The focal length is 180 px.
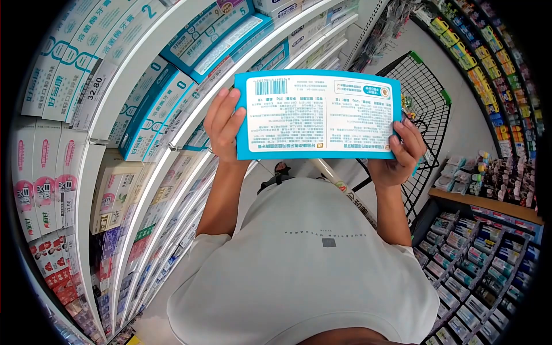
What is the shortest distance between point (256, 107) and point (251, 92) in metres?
0.020

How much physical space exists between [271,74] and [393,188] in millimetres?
279

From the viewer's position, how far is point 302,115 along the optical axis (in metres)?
0.196

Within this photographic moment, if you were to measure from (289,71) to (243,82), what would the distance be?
0.183 feet

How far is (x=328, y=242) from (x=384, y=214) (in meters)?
0.157

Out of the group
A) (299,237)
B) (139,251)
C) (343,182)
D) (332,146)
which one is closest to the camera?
(332,146)

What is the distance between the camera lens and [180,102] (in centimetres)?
29.2

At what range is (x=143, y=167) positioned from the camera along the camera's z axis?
1.027 ft

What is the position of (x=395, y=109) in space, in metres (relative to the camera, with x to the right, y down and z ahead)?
(0.152, -0.087, 0.184)

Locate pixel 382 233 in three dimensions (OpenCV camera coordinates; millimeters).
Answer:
(213, 120, 311)

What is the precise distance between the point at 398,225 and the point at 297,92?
0.311m

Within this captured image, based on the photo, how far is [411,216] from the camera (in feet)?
4.457

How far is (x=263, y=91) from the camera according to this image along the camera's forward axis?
0.191m

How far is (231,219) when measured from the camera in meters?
0.346

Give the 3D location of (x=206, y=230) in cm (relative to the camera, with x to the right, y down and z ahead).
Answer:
(-14.8, 11.0, 32.0)

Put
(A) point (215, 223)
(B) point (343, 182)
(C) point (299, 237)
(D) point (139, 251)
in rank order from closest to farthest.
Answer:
(C) point (299, 237) < (A) point (215, 223) < (B) point (343, 182) < (D) point (139, 251)

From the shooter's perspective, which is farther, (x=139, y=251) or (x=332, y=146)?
(x=139, y=251)

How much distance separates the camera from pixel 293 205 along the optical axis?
31.9 cm

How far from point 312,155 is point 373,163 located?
0.376 ft

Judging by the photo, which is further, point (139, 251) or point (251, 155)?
point (139, 251)

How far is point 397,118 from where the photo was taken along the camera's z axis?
18.6cm

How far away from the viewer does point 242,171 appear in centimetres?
30.0
